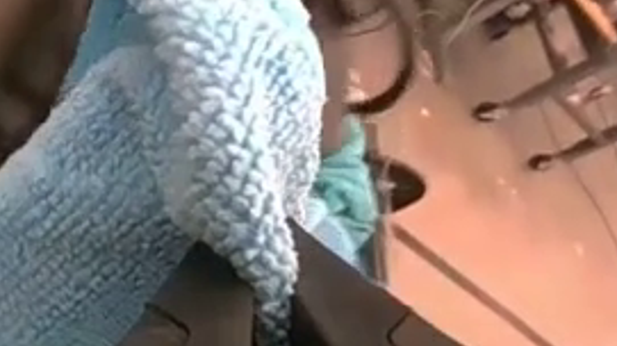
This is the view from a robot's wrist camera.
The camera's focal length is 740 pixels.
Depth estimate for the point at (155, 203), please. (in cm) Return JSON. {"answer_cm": 9}
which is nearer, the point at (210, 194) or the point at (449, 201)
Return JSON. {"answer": "point at (210, 194)"}
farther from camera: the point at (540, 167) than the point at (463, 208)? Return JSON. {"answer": true}
